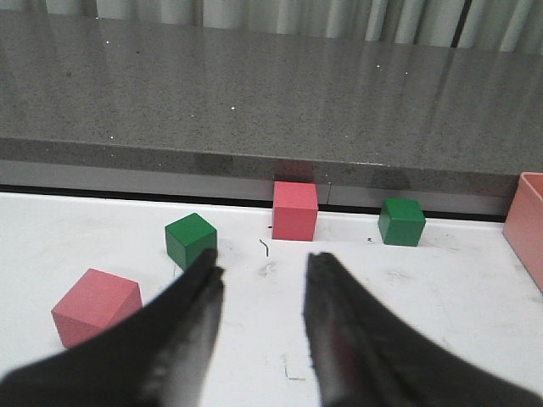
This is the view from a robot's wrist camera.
the spot at (388,195) distance to camera: 63.6 cm
further back: the spot at (395,31) or the spot at (111,363): the spot at (395,31)
the spot at (460,253) camera distance: 59.6 cm
the spot at (530,372) to the spot at (213,287) depth separation: 34.8 cm
dist the spot at (395,31) to the spot at (388,195): 67.4 cm
distance camera to the spot at (21,125): 61.7 cm
distance the spot at (111,363) to the spot at (530,372): 52.1 cm
